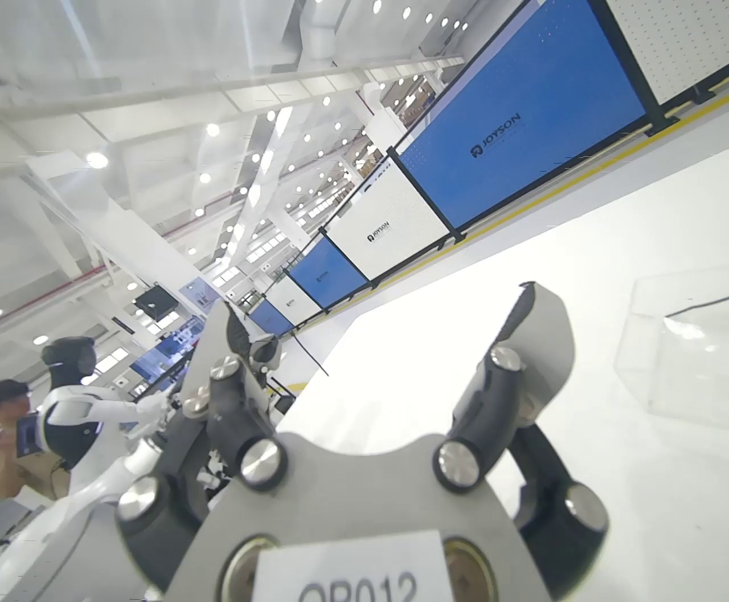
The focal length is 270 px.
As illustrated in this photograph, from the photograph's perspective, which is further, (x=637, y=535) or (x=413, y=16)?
(x=413, y=16)

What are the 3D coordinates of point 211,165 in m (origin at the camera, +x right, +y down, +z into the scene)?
(-3.748, -2.924, 6.029)

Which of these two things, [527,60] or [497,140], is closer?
[527,60]

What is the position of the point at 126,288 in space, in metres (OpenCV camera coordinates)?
(-5.525, 0.011, 5.730)

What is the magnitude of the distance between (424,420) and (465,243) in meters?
2.285

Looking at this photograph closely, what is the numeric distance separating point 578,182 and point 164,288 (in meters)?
6.254

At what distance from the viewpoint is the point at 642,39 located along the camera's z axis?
131.1 centimetres

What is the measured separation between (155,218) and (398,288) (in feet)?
20.875

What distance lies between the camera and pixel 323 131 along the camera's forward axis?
7.122 meters

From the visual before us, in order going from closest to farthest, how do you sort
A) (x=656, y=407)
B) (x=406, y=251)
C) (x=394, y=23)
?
(x=656, y=407), (x=406, y=251), (x=394, y=23)

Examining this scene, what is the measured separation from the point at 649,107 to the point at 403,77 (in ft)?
24.377

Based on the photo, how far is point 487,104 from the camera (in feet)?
6.064

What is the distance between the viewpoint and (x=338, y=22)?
18.298 ft

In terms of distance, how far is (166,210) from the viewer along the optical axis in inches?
233.80

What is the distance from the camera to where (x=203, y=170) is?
604.0 centimetres

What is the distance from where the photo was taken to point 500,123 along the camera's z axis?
1883 mm

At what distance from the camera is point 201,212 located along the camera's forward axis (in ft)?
21.937

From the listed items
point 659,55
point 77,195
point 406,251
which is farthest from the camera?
point 77,195

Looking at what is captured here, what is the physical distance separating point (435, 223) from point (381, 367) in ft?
7.760

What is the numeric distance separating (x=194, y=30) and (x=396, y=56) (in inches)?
206.66

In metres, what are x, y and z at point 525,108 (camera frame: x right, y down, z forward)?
(1.086, -1.243, 1.773)

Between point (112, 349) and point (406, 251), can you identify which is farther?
point (112, 349)

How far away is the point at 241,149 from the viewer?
6.186 meters
